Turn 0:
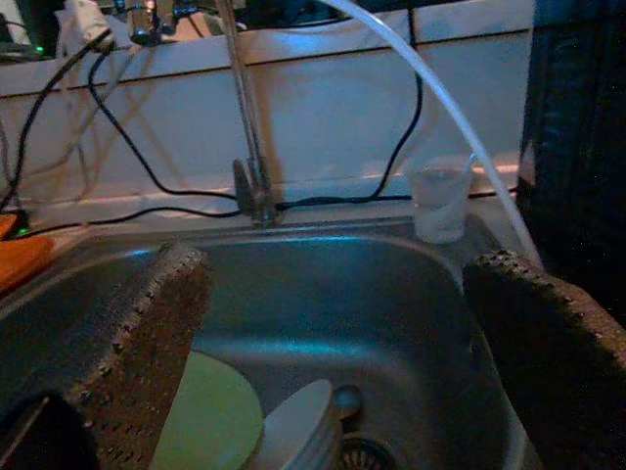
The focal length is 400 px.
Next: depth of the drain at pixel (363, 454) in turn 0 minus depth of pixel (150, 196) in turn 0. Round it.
roughly -19 centimetres

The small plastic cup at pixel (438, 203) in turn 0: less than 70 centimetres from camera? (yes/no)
yes

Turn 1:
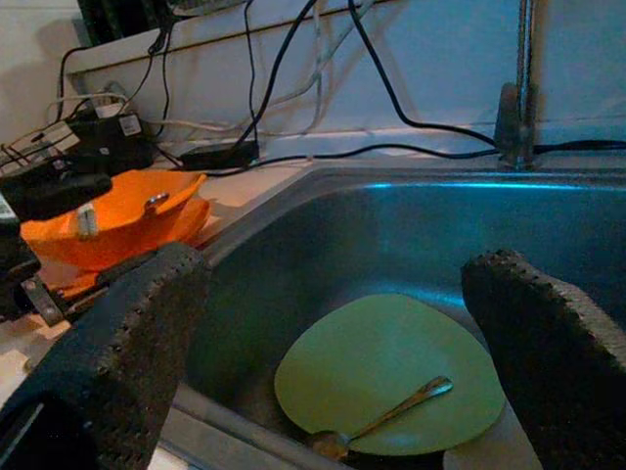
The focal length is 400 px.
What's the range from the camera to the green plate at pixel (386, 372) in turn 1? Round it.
roughly 42 centimetres

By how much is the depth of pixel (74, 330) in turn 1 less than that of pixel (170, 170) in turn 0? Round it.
50 centimetres

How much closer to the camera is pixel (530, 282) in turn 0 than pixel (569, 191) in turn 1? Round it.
31 centimetres

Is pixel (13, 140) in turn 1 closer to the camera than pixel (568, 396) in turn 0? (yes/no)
no

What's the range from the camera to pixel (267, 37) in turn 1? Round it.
roughly 57 centimetres

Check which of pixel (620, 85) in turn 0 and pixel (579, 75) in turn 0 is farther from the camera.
pixel (579, 75) in turn 0

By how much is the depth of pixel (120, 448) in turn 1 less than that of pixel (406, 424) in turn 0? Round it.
36 centimetres

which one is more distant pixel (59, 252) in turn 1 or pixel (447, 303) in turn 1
pixel (447, 303) in turn 1

